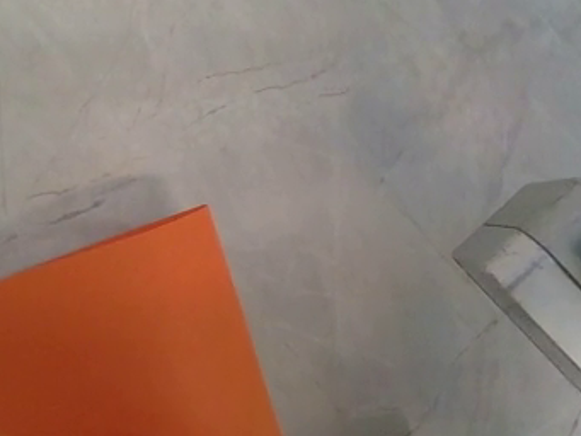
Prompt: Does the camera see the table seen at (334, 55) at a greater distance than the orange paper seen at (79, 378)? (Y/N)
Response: Y.

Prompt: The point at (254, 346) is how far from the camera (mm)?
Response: 135mm.

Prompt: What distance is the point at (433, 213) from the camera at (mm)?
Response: 182mm.

